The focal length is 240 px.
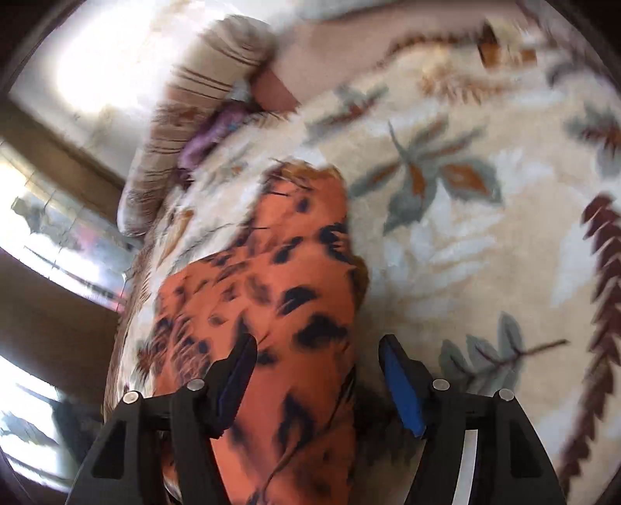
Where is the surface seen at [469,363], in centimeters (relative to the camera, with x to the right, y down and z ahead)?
(8.6, 5.0, 10.5)

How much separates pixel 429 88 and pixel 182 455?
0.396 metres

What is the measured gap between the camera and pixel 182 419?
0.055m

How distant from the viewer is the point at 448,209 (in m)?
0.151

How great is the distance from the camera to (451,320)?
4.82 inches

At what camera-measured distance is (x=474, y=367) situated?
4.02 inches

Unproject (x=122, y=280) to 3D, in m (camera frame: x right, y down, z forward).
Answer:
(-0.842, 0.035, 0.797)

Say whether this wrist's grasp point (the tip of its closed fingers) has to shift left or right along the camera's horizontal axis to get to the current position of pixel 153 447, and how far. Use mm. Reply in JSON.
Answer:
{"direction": "left", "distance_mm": 58}

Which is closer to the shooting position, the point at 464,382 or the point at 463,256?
the point at 464,382

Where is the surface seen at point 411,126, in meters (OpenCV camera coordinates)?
(0.106, -0.160, 0.210)

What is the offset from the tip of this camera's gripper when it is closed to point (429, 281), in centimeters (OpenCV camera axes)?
(7.3, -3.1, 1.2)

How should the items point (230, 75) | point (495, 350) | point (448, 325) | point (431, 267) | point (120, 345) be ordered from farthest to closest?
point (120, 345) → point (230, 75) → point (431, 267) → point (448, 325) → point (495, 350)

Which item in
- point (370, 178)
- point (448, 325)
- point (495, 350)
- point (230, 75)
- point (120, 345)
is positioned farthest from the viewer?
point (120, 345)

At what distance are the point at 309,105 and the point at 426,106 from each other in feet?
0.807

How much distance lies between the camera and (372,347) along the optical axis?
141 millimetres

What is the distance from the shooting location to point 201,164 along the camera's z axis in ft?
1.566

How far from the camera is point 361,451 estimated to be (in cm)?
11.1

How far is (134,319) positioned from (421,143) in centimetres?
59.9

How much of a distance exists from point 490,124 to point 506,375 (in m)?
0.227

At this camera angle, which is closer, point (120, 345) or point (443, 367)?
point (443, 367)

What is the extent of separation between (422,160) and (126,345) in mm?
609

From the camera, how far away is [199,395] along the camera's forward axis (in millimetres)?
69

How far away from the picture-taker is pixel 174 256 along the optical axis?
389 mm

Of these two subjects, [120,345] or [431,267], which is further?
[120,345]

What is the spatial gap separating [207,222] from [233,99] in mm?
294

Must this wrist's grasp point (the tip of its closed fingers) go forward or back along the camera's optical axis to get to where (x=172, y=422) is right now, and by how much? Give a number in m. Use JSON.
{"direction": "back", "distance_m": 0.076}

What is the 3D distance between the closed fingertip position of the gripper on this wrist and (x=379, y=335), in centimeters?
4.2
